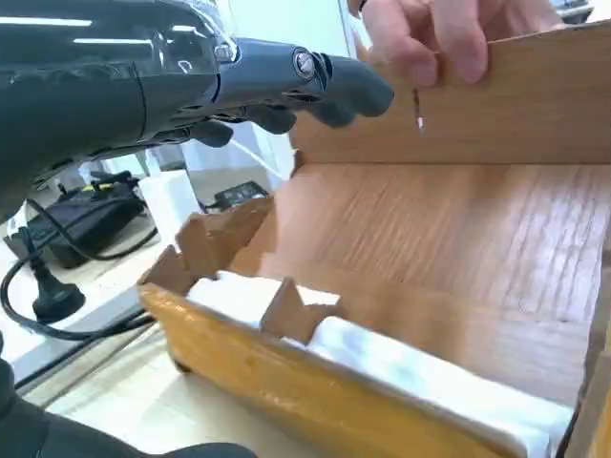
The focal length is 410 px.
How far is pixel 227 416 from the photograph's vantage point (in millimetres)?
206

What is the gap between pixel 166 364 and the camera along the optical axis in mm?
256

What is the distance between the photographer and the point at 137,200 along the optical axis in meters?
0.528

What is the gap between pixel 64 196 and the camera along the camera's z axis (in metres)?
0.579

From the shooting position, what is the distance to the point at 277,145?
0.406 m

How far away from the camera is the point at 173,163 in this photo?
62.8 centimetres

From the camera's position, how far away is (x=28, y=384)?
0.851 ft

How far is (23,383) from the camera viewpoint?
256mm
